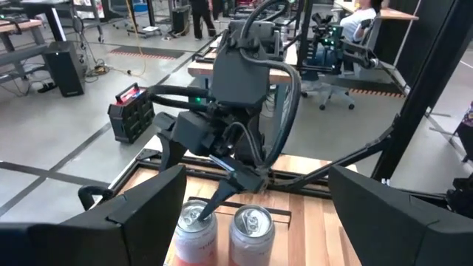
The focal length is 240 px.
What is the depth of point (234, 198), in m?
0.70
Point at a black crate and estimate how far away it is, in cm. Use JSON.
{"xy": [129, 118], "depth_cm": 223.6}
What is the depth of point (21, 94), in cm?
316.8
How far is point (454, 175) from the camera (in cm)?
208.2
